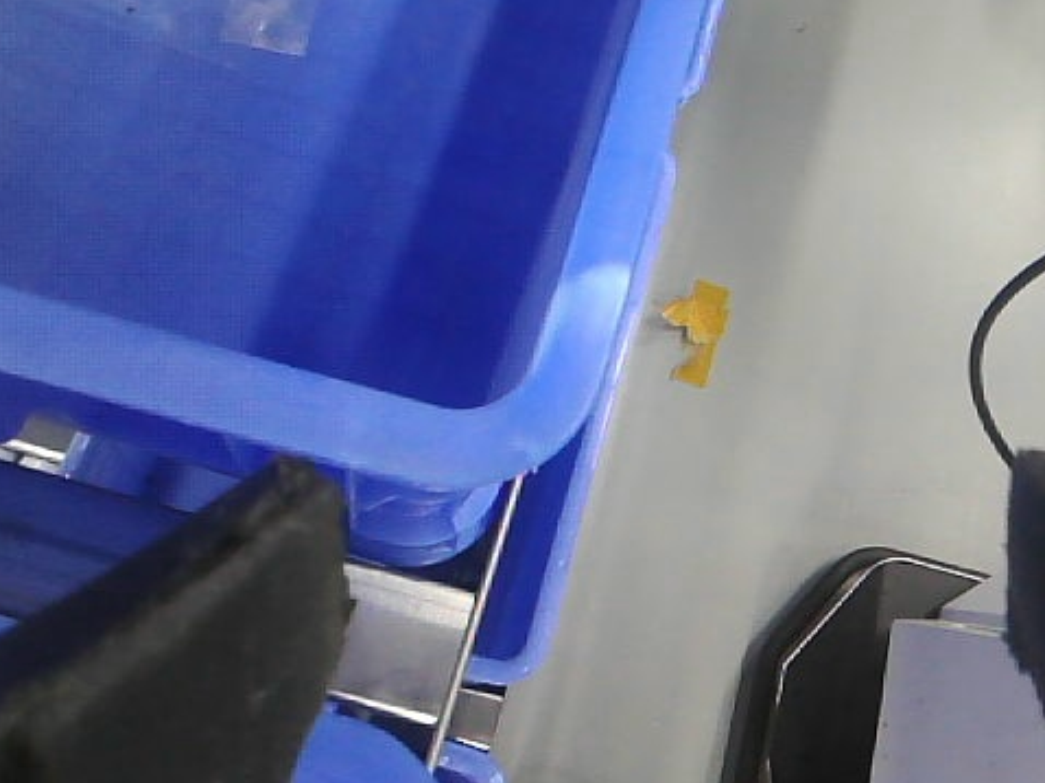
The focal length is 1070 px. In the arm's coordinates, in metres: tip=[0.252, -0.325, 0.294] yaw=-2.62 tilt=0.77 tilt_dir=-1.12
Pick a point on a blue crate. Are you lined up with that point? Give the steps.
Blue crate: at (403, 134)
Spot straight below the gripper: (543, 741)
Gap right in the image ≈ -0.076 m
Gap up in the image ≈ 0.196 m
Image right, in the arm's axes = (cos(yaw), sin(yaw)) = (cos(-2.62), sin(-2.62)) = (-0.867, -0.498)
Image up, in the arm's axes = (-sin(yaw), cos(yaw)) = (0.498, -0.867)
Move = gap right * image right + gap up * image up = -0.076 * (-0.867, -0.498) + 0.196 * (0.498, -0.867) = (0.163, -0.132) m
New position = tip + move = (0.252, -0.325) + (0.163, -0.132) = (0.415, -0.457) m
Distance to move = sqrt(0.163^2 + (-0.132)^2) = 0.210 m
Lined up (within 0.02 m)? 0.210 >= 0.02, so no
